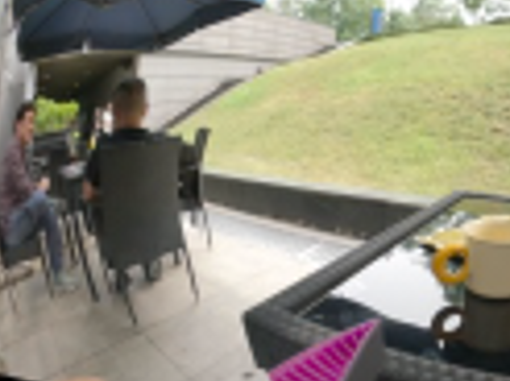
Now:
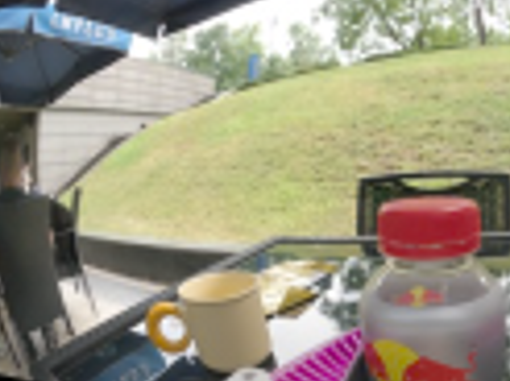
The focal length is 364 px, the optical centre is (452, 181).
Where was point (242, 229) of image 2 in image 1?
[374, 177]
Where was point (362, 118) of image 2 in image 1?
[497, 81]
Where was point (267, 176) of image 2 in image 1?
[399, 128]
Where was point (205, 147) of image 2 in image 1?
[333, 95]
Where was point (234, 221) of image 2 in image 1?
[363, 169]
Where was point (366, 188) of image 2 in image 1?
out of view
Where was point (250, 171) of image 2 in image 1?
[382, 123]
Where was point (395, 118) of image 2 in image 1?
out of view
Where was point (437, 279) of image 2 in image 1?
out of view
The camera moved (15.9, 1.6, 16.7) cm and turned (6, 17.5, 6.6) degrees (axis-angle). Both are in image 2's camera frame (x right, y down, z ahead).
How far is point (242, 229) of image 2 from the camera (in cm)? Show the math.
Match in image 1: (374, 177)
Lens distortion: too large to triangulate
Estimated depth ≈ 308.5 cm
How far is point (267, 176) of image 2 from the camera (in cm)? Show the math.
Match in image 1: (399, 128)
Lens distortion: too large to triangulate
Estimated depth ≈ 364.4 cm
